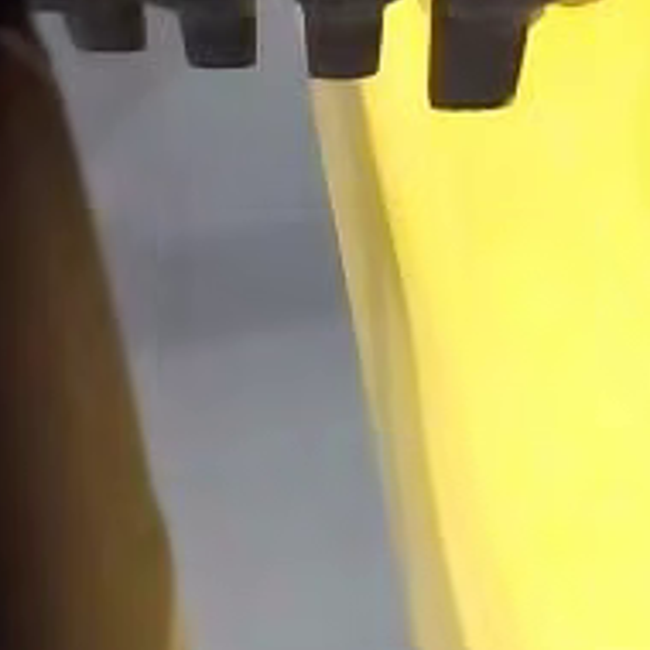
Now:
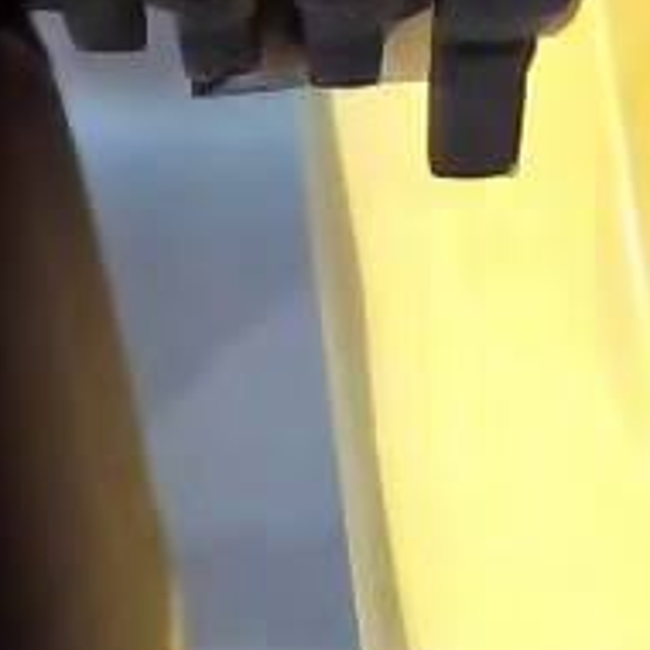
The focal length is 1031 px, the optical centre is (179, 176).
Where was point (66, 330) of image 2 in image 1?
on the gripper
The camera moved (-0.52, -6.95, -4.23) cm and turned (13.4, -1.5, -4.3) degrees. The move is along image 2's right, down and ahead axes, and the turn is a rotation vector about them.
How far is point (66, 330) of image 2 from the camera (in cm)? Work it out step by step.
In image 1: it moves with the camera, so can't triangulate
Depth: about 7.2 cm
